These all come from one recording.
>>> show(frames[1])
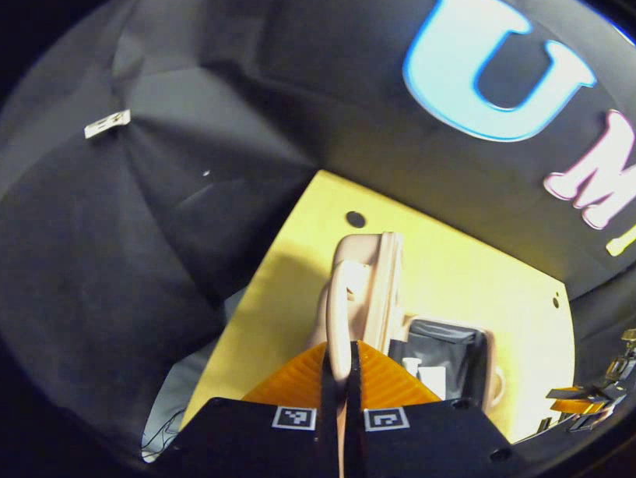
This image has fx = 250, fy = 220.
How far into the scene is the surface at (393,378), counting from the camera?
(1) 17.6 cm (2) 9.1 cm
(2)
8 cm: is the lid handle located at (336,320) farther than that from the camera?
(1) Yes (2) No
(1)
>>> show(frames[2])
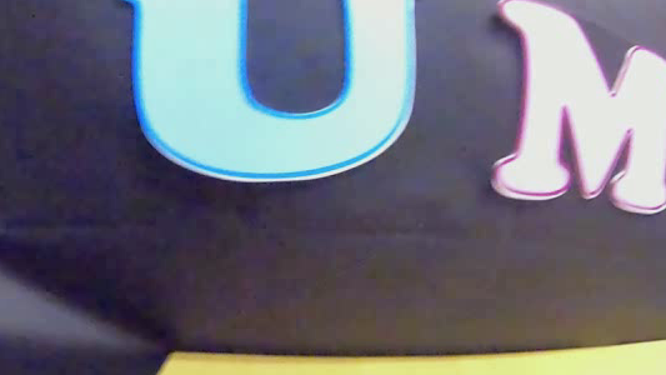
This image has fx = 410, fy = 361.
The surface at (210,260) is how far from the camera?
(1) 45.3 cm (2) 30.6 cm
(1)
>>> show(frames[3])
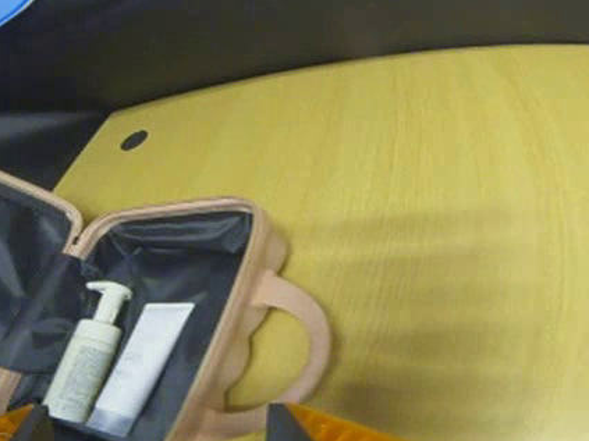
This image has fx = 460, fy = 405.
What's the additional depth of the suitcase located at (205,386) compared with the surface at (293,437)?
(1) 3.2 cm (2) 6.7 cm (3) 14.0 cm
(3)
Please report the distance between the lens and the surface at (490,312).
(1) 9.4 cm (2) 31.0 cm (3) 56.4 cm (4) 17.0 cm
(2)
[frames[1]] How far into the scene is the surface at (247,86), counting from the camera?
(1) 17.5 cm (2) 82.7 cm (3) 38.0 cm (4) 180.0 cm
(3)
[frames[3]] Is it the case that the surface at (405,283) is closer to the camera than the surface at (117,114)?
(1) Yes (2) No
(1)
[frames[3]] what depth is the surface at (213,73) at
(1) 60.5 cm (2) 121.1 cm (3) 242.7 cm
(1)
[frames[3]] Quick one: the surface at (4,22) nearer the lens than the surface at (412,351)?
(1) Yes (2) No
(2)
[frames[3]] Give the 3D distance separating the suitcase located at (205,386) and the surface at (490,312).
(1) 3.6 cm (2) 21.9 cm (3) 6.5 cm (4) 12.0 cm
(2)
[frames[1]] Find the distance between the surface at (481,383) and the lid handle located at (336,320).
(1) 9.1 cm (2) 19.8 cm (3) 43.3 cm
(3)
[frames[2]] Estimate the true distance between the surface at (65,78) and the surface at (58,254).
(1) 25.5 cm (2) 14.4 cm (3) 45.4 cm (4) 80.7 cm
(1)
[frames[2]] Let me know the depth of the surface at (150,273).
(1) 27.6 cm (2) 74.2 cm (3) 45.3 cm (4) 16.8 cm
(3)
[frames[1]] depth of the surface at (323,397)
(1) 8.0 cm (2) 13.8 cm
(1)
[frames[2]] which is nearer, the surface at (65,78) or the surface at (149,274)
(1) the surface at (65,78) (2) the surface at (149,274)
(1)
